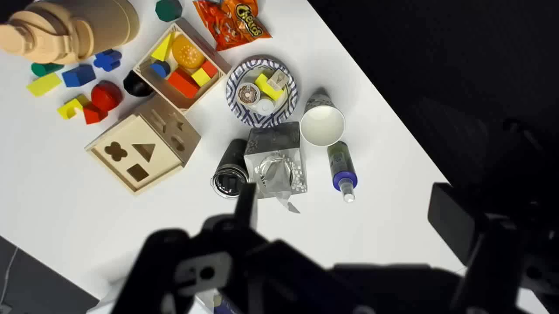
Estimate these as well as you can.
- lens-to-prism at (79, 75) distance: 66 cm
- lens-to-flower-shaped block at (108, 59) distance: 65 cm
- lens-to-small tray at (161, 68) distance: 66 cm
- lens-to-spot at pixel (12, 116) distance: 75 cm
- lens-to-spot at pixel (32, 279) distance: 155 cm
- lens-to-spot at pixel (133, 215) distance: 89 cm
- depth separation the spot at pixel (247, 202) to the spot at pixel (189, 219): 76 cm
